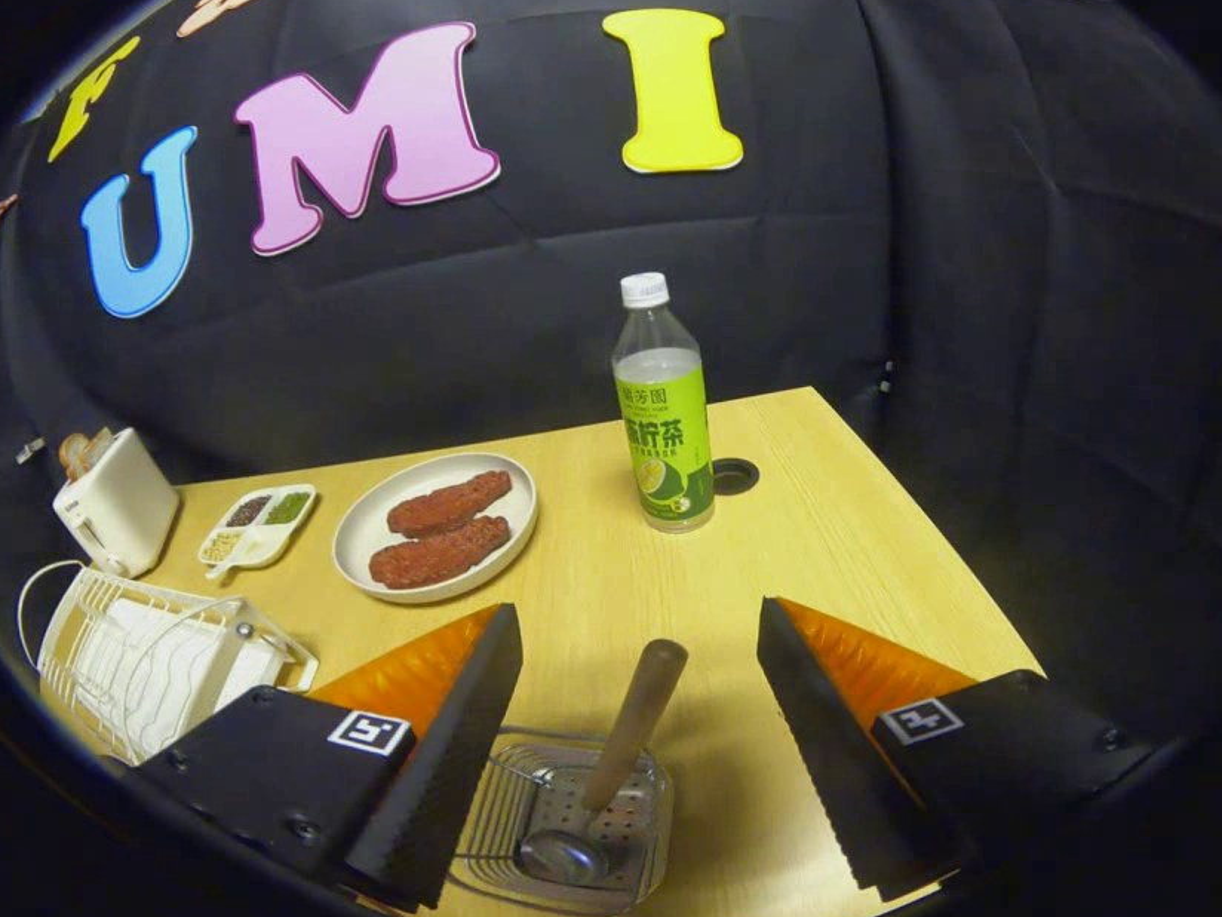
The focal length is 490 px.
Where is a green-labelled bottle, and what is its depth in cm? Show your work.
Location: (662, 405)
Opposite edges: (620, 409), (705, 395)
Span in pixels = √((705 − 620)² + (409 − 395)²) = 86 px
Real span ≈ 5.8 cm
Distance = focal length × real span / span in pixels = 490 × 5.8 / 86 = 33.0 cm
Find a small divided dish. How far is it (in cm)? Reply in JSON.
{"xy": [258, 527], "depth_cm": 41.1}
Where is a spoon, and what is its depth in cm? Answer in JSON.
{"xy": [613, 769], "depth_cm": 12.5}
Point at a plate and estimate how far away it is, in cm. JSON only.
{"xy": [365, 533], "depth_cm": 40.1}
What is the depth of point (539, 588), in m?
0.331
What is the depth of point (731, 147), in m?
0.536
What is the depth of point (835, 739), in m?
0.073
